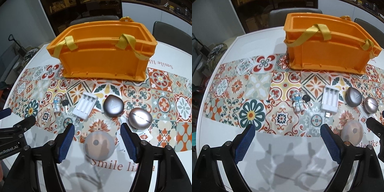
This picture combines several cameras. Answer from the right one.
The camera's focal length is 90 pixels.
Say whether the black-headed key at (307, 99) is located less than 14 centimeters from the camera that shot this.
Nope
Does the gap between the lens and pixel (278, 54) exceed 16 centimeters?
Yep
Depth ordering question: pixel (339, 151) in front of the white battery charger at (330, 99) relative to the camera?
Yep
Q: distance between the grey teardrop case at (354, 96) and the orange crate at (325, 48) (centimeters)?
The distance is about 15.0 centimeters.
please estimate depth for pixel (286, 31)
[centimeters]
16.2 centimeters, roughly.
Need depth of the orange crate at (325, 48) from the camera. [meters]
0.199 meters from the camera.
